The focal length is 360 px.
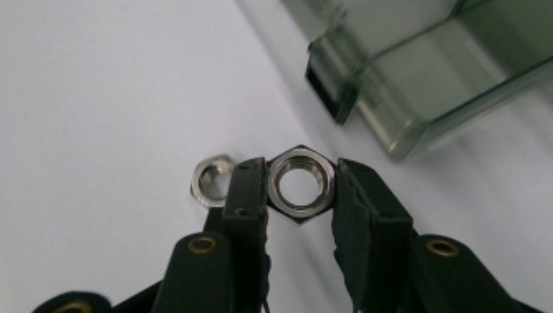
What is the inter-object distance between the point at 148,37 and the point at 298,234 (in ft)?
0.397

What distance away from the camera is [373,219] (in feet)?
0.239

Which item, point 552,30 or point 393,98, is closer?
point 393,98

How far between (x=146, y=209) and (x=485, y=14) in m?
0.173

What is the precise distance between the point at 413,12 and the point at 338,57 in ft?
0.143

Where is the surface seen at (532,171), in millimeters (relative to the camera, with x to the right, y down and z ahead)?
(100, 6, 143)

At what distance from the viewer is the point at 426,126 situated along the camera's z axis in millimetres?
108

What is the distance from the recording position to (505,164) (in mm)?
144

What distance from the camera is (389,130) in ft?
0.430

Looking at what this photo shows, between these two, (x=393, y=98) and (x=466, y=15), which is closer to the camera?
(x=393, y=98)

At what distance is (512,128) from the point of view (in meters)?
0.149

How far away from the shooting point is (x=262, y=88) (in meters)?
0.162

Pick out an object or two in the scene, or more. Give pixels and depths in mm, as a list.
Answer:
- steel hex nut (300,184): 137 mm

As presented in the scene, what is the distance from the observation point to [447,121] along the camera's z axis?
0.366 ft

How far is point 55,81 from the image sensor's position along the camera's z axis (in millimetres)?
173

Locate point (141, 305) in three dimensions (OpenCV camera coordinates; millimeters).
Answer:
(-25, 27, 64)
